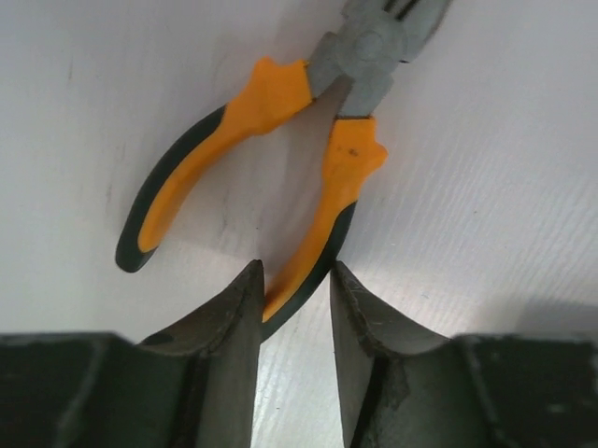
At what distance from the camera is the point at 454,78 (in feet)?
0.403

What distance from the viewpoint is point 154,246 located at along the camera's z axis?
0.459ft

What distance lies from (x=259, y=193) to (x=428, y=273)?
7.7 centimetres

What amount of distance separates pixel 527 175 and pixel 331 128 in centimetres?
7.6

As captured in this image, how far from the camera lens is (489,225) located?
0.141 metres

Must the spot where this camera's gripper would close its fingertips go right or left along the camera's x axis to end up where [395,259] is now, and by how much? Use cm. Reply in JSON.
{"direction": "right", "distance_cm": 4.1}

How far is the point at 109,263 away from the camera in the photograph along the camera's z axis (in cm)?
16.1

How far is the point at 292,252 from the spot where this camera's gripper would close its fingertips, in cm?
0.8

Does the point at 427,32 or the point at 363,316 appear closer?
the point at 363,316

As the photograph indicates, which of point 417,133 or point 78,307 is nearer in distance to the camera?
point 417,133

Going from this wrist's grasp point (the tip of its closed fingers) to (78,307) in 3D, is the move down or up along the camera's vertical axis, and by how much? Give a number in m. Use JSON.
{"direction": "down", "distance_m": 0.021}

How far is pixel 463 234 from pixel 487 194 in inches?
0.70

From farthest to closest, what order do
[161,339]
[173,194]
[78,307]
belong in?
[78,307], [173,194], [161,339]

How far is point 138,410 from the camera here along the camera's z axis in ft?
0.130

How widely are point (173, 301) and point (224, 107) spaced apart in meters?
0.093

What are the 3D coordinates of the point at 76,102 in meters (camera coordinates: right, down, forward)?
(-0.085, -0.046, 0.135)

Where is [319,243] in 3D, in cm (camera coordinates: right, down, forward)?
(0.6, 0.7, 13.1)

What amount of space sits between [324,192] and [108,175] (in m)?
0.088

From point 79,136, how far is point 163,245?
0.175 feet

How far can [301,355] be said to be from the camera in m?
0.173

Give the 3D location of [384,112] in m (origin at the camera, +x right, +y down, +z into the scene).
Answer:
(0.029, -0.040, 0.129)

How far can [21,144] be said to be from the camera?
143 millimetres

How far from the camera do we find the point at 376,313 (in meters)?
0.091

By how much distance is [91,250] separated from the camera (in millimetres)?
159

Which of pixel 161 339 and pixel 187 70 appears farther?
pixel 187 70

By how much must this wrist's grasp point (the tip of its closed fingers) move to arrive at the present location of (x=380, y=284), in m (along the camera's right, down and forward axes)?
(0.036, 0.007, 0.006)

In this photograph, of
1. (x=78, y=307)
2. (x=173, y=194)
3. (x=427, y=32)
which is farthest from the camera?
(x=78, y=307)
